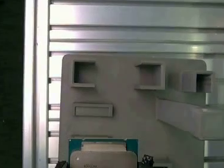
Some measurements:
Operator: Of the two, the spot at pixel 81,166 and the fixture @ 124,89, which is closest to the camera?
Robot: The spot at pixel 81,166 is closer.
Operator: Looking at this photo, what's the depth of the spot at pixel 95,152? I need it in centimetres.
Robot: 15.0 centimetres, roughly.
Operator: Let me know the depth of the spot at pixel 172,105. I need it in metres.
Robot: Somewhere near 0.305 metres.
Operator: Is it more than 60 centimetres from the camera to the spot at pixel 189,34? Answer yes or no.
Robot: no
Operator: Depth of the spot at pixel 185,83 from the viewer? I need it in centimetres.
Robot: Roughly 35.4 centimetres from the viewpoint.
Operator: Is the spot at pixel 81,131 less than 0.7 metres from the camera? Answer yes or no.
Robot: yes
